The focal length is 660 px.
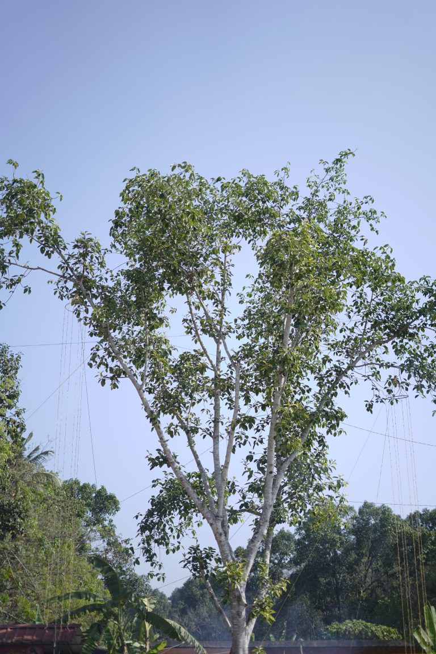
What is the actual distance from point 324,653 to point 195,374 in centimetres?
874

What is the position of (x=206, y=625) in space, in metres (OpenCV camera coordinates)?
(-0.54, 14.55, 32.09)

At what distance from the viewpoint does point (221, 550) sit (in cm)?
846

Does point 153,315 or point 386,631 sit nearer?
point 153,315

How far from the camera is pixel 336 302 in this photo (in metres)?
8.96

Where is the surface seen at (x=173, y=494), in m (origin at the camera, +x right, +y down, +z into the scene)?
(-0.64, 2.40, 9.40)

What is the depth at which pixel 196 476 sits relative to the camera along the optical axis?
9.50m

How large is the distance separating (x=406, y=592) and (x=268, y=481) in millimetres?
12910

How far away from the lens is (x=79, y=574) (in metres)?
17.4

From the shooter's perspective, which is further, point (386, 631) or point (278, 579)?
point (386, 631)

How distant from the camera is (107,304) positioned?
9.05 m

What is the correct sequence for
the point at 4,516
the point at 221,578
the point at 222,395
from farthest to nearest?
1. the point at 4,516
2. the point at 222,395
3. the point at 221,578

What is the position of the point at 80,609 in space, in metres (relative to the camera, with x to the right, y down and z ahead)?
(-2.00, 4.10, 9.56)

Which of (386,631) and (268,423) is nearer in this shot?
(268,423)

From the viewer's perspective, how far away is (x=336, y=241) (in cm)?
977

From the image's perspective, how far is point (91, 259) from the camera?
914 centimetres

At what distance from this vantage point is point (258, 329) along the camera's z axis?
9.67 metres

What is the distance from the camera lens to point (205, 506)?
8.69 meters

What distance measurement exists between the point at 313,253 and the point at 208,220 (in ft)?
5.53

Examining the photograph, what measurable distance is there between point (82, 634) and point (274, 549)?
1646 cm

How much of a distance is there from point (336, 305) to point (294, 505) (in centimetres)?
292

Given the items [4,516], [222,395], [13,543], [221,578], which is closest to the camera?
[221,578]

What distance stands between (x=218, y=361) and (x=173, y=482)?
1873 mm
